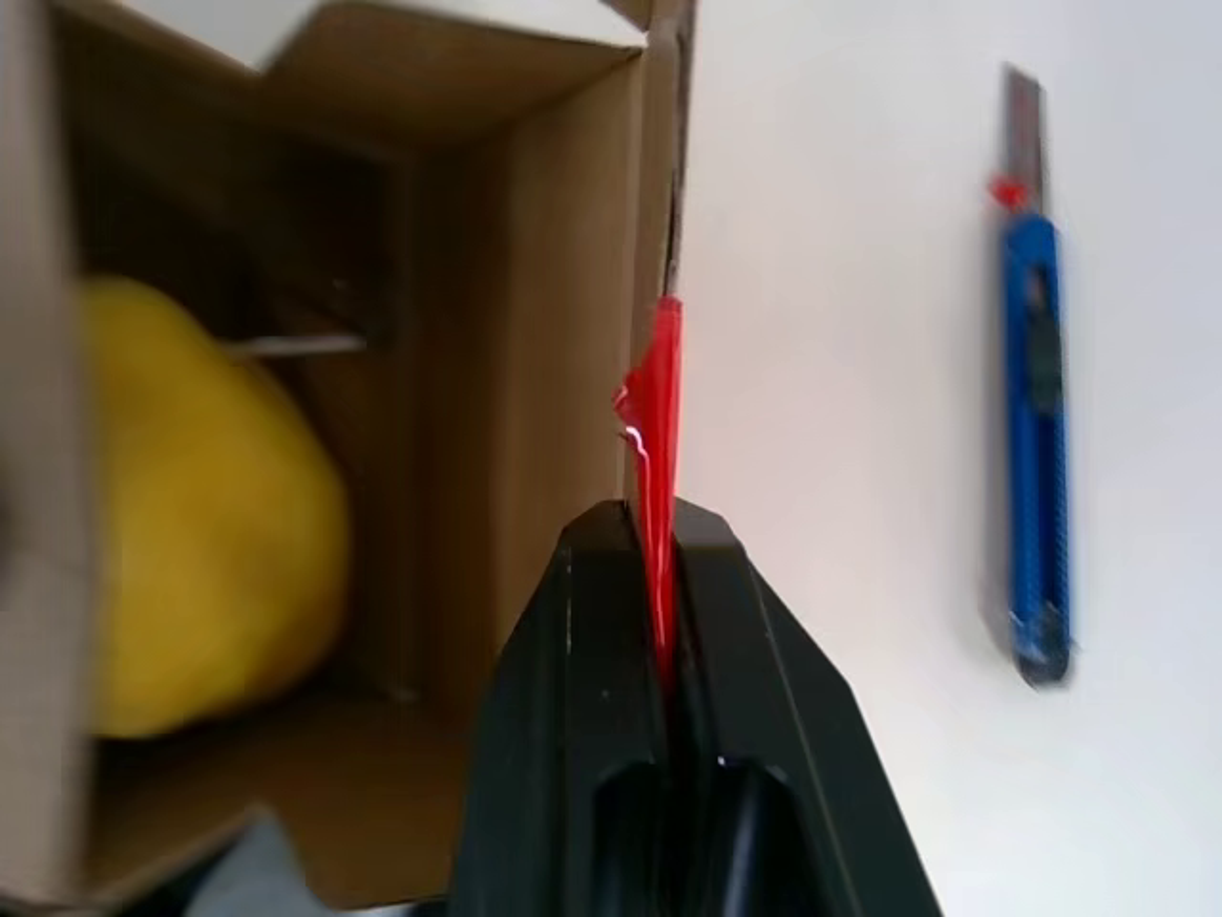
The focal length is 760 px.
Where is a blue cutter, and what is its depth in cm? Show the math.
Pixel: (1033, 277)
Edges: (1021, 73), (1045, 682)
Span in pixels = sqrt((1045 - 1021)^2 + (682 - 73)^2) = 609 px
Real span: about 15.8 cm
Distance from the camera = focal length * real span / span in pixels = 760 * 15.8 / 609 = 19.7 cm
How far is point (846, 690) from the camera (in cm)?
6.4
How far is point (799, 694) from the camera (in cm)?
6.2
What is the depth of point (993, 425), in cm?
20.3
